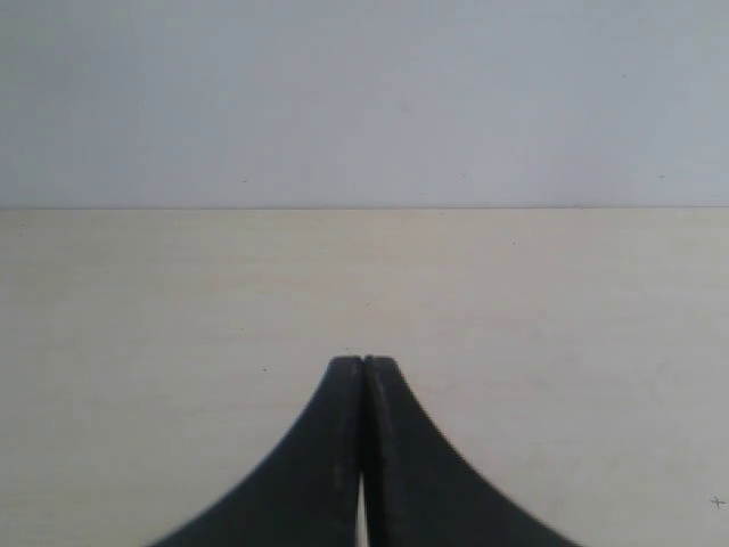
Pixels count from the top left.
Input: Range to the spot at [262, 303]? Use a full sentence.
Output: Relative to the camera, the spot at [262, 303] sits at a depth of 50.5cm.
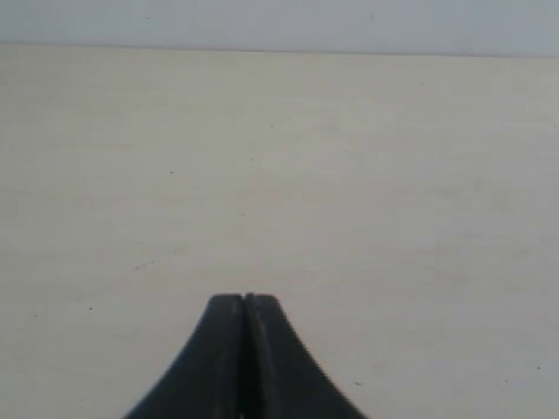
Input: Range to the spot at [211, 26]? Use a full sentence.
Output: Relative to the camera, the spot at [211, 26] sits at a depth of 63.8cm.
